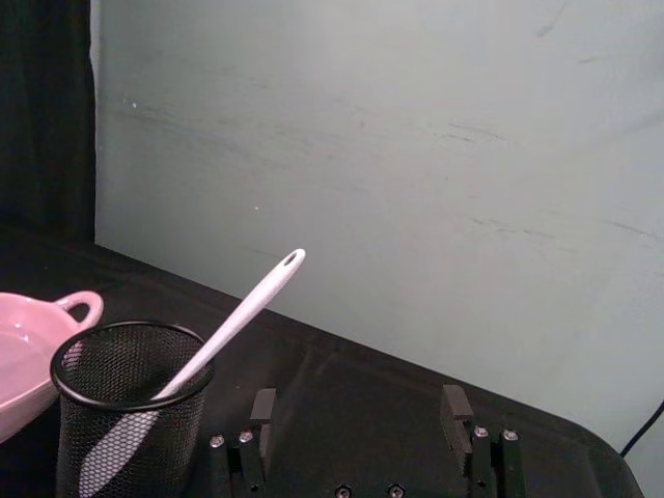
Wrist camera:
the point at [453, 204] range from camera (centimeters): 72.3
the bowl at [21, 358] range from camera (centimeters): 33.3
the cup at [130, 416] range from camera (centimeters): 21.8
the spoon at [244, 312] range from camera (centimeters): 24.4
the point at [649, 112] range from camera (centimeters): 59.3
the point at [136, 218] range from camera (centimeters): 96.2
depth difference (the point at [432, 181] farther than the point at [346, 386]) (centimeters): 28.7
